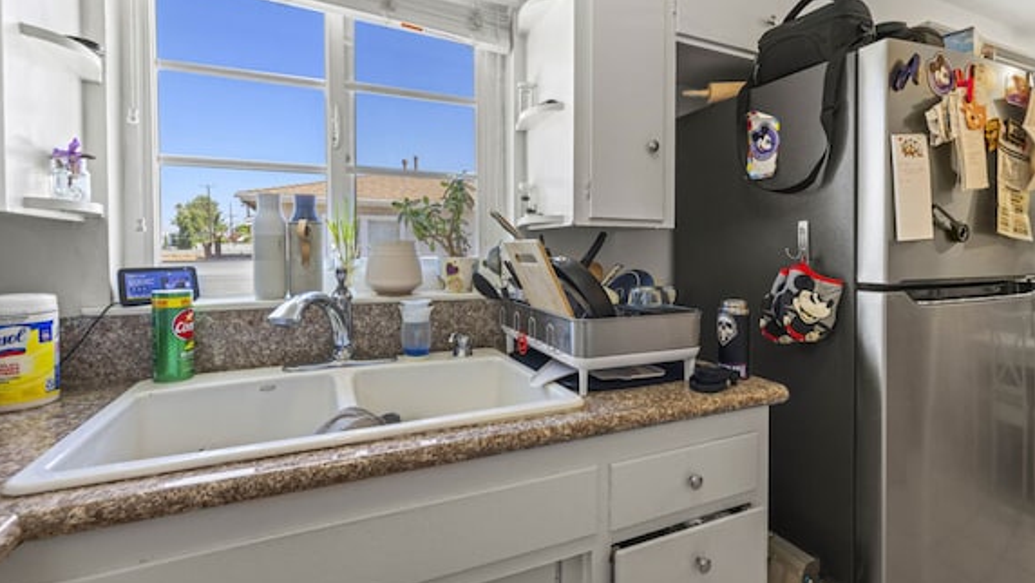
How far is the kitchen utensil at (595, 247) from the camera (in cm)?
131.7
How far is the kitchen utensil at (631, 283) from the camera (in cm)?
142.0
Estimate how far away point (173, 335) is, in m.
1.03
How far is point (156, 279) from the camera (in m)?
1.10
